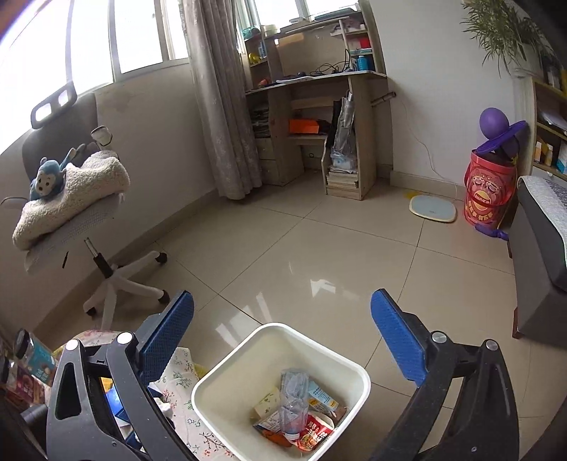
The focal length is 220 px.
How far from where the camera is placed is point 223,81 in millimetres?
1032

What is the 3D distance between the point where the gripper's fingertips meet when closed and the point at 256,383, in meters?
0.359

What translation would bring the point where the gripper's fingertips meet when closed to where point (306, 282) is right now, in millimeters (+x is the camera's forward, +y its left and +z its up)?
(665, -84, -149)

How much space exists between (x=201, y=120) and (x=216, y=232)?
0.719 m

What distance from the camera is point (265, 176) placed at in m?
1.565

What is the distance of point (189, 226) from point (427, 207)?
1.415m

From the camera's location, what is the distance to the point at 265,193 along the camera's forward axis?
4.928 feet

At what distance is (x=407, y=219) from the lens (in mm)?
963

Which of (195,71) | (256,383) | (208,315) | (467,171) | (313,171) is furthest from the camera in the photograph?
(313,171)

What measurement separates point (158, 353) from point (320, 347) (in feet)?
0.975

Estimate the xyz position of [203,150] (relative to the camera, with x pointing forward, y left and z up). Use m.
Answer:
(1.396, 0.562, 0.575)

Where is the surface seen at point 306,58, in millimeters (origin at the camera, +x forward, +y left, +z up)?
(1203, -165, 1243)

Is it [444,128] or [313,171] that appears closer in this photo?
[444,128]

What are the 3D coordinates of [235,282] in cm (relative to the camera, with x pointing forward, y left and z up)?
(85.1, 19.5, -20.3)

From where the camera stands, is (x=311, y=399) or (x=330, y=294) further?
(x=330, y=294)

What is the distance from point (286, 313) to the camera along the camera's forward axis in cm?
69.4

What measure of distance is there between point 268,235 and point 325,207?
362mm

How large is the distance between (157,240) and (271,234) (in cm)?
77.1

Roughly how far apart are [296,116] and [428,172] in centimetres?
100.7

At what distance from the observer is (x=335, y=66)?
3.650 feet

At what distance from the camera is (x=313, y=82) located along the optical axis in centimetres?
108.4

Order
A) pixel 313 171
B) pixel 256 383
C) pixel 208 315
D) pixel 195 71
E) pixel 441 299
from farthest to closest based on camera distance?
1. pixel 313 171
2. pixel 195 71
3. pixel 208 315
4. pixel 441 299
5. pixel 256 383

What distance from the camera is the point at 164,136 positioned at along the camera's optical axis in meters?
1.149

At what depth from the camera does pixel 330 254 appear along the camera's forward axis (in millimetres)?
890

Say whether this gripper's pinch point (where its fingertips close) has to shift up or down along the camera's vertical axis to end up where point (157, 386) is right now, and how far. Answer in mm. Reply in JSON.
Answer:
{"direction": "down", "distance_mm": 242}

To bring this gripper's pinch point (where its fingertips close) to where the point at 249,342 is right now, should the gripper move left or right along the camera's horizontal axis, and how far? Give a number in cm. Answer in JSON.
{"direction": "left", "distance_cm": 6.0}

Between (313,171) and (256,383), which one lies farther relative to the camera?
(313,171)
